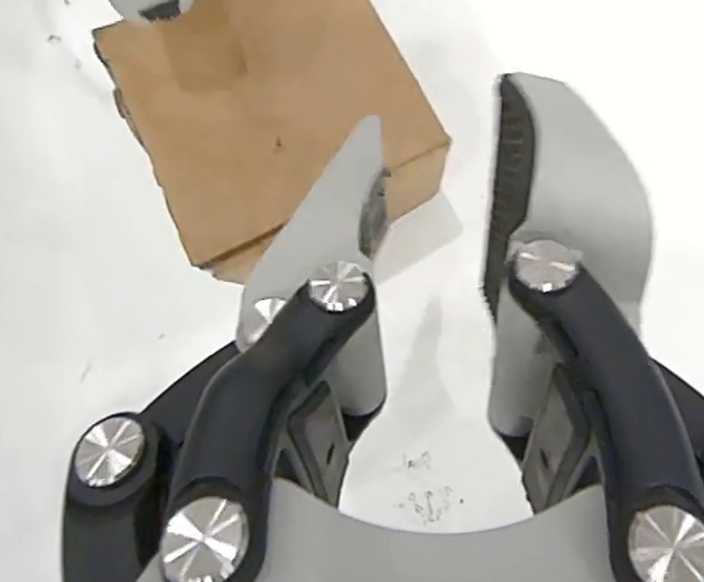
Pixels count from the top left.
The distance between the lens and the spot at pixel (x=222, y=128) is 7.3 in.
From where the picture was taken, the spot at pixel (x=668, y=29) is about 9.9 in away.
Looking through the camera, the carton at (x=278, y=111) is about 7.3 in away.
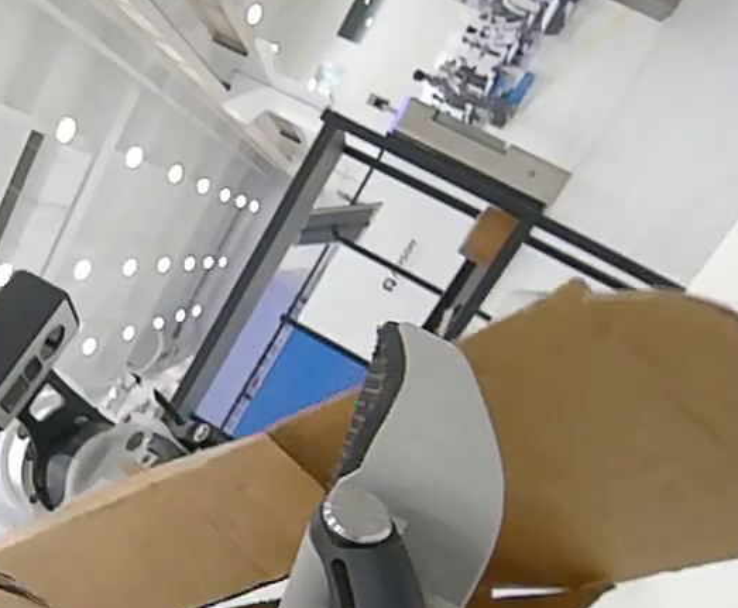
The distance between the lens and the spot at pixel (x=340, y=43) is 229.7 in.
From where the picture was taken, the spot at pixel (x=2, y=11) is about 151.7 in away.
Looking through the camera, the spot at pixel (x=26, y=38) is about 161.7 in away.
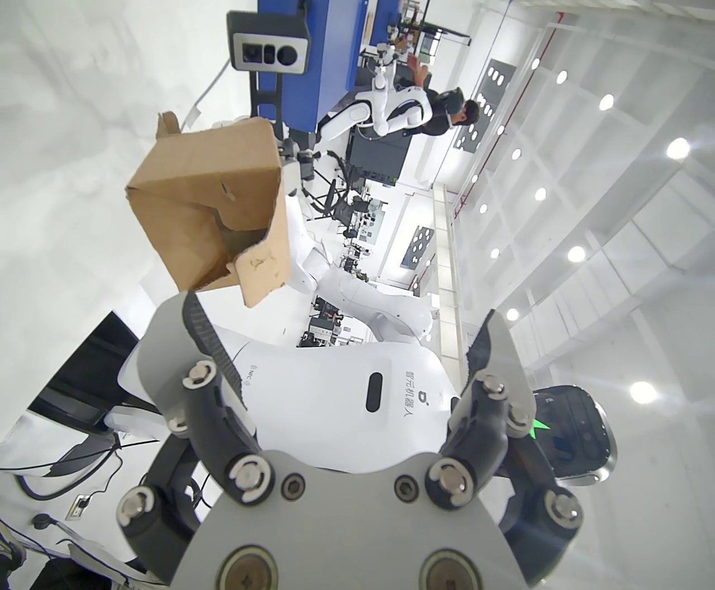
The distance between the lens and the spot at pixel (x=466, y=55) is 205.3 in.
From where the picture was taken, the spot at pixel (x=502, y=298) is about 215.3 in away.
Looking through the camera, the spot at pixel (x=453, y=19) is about 197.1 in away.
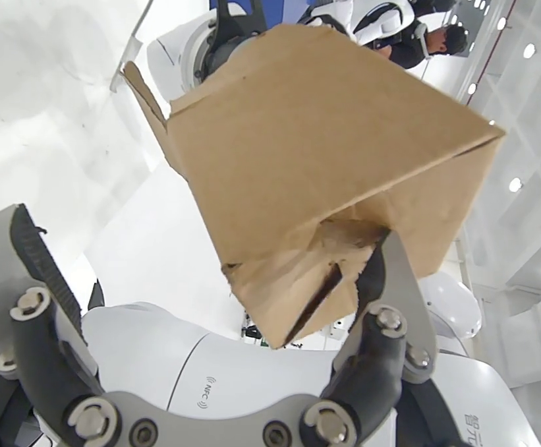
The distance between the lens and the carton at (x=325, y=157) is 3.9 in.
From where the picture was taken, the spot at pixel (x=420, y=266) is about 5.4 in away.
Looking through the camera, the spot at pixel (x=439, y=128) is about 3.7 in away.
